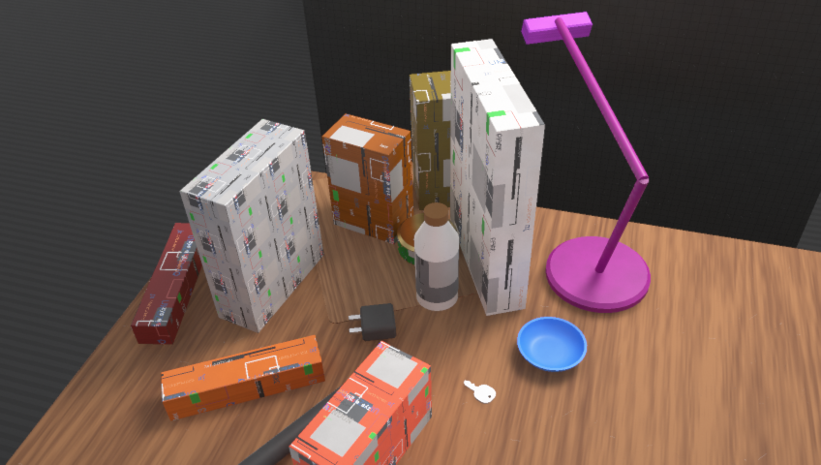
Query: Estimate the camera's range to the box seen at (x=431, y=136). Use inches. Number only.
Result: 40.7
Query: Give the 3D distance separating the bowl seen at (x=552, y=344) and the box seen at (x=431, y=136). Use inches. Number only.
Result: 13.1
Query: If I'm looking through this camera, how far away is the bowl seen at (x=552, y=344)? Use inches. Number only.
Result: 36.1
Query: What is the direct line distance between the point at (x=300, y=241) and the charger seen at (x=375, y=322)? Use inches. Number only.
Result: 6.1
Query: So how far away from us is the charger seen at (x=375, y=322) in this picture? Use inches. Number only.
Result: 36.3
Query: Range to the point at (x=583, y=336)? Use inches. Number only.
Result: 35.6
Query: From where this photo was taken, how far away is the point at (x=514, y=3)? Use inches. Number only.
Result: 50.0
